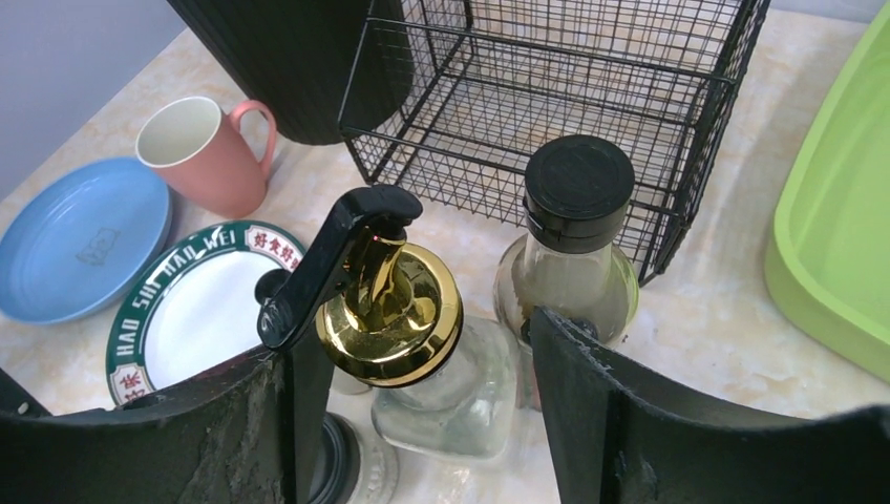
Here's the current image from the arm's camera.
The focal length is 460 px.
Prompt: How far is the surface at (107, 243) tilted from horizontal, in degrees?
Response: 3

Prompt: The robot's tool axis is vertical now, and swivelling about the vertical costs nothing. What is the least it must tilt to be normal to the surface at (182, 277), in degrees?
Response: 21

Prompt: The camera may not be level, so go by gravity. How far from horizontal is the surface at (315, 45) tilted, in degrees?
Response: 85

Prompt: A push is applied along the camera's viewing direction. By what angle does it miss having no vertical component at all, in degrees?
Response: 60

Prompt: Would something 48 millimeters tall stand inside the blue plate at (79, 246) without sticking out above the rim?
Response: No

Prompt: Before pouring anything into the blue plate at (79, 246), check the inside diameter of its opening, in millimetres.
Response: 191

